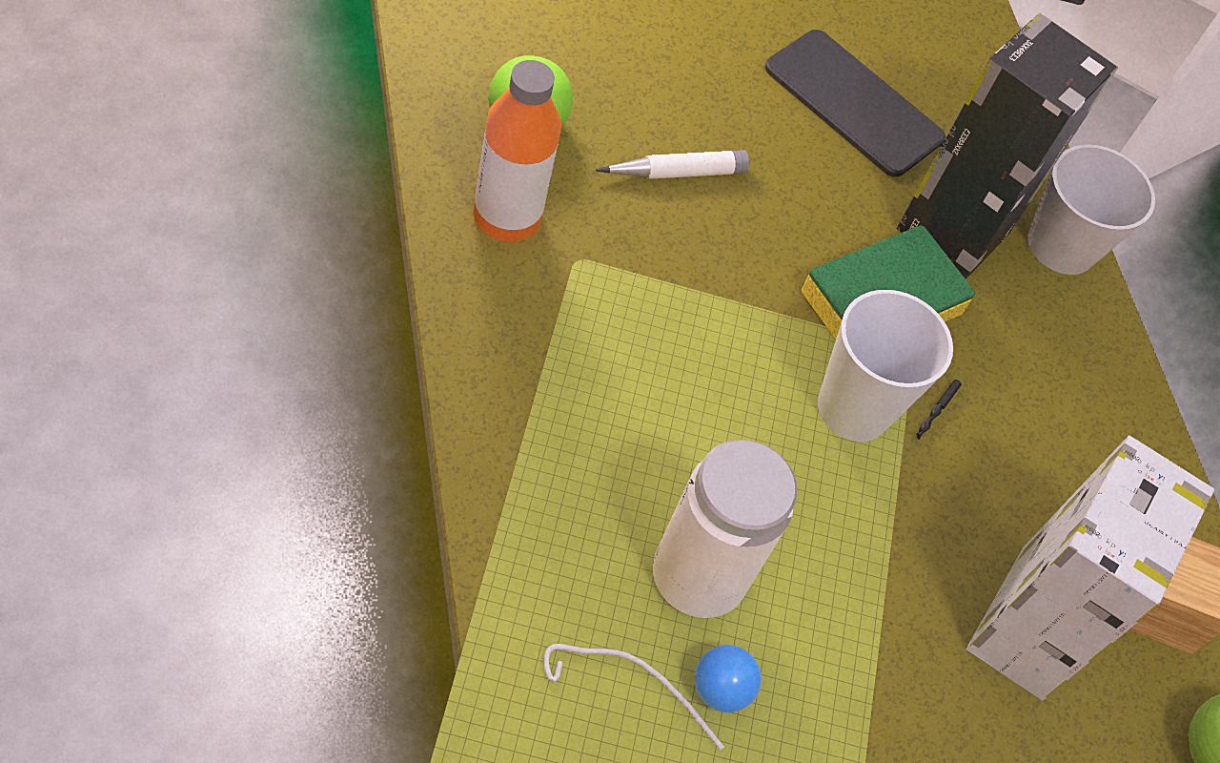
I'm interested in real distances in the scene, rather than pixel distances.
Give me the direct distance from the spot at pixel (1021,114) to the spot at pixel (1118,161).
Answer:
approximately 17.8 centimetres
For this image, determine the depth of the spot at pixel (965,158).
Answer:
approximately 112.2 centimetres
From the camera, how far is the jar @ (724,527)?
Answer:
approximately 89.8 centimetres
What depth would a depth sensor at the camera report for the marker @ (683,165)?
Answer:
approximately 119.2 centimetres
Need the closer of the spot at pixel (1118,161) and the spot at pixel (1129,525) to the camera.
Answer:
the spot at pixel (1129,525)
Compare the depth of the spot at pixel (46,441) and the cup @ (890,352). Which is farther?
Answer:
the spot at pixel (46,441)
